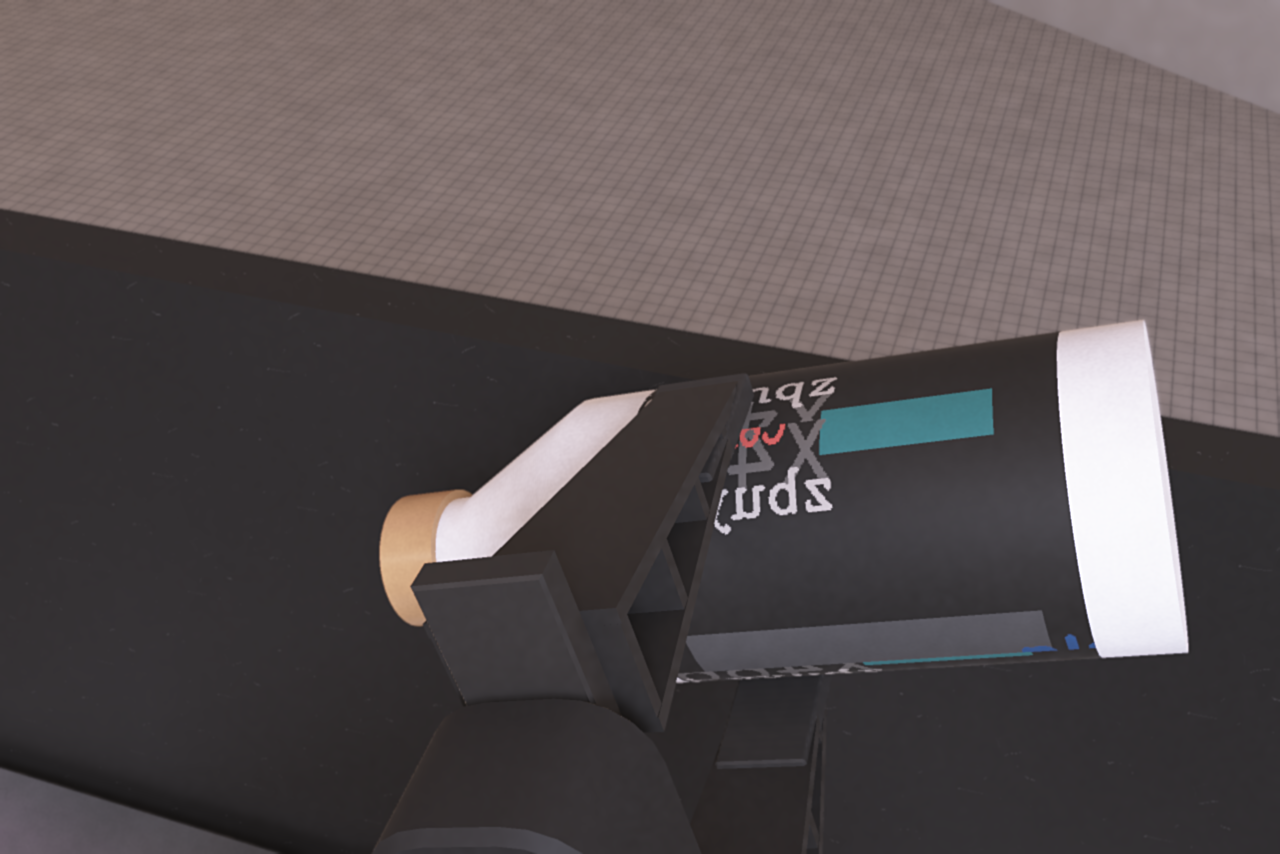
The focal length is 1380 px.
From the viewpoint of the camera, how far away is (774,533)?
25.4 cm

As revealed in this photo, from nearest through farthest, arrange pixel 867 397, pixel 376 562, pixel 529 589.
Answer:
pixel 529 589
pixel 867 397
pixel 376 562

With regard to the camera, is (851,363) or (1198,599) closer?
(851,363)

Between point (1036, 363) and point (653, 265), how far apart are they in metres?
2.207

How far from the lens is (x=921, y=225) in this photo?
2.539 meters

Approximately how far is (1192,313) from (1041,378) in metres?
2.227

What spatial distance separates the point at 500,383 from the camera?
1.195ft

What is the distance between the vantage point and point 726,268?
242.8 centimetres

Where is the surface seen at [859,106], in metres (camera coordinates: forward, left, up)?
(2.942, -0.468, 0.683)

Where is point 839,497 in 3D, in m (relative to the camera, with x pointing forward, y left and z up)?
(0.250, -0.036, -0.013)

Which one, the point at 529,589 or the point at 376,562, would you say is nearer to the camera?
the point at 529,589

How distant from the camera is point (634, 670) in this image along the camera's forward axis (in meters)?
0.186

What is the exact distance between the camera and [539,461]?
283 mm

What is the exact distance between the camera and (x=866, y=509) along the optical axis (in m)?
0.248

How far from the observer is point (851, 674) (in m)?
0.386

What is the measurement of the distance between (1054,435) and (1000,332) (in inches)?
82.37

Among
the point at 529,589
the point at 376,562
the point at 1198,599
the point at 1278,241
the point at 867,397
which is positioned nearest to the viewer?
the point at 529,589

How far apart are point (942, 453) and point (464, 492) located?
0.119 meters

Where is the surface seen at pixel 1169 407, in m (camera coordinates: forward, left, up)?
(2.094, -0.803, 0.030)

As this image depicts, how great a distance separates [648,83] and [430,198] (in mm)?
666

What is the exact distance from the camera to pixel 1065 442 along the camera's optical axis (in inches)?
9.32

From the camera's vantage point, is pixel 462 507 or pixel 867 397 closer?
pixel 867 397

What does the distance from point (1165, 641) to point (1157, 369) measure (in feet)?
6.766
